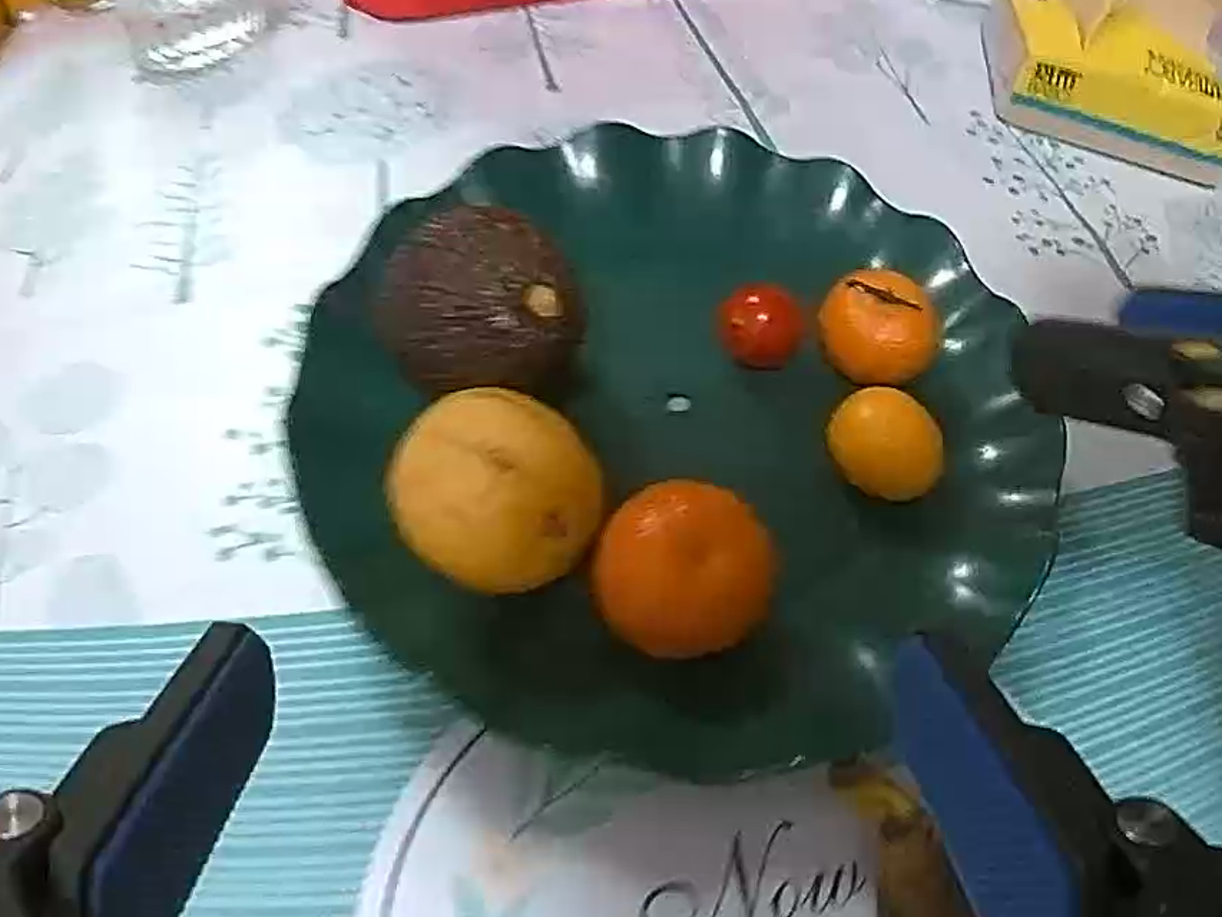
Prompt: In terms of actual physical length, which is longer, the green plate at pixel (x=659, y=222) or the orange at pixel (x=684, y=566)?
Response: the green plate

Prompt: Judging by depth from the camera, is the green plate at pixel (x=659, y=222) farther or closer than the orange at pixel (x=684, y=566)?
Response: farther

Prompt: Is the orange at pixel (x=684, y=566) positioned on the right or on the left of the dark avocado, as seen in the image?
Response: right

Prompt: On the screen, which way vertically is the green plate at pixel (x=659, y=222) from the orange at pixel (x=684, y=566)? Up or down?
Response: up

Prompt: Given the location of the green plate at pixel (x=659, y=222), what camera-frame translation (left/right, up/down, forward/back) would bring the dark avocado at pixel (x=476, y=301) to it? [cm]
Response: right by 5.8 cm; up by 4.1 cm; forward by 9.6 cm

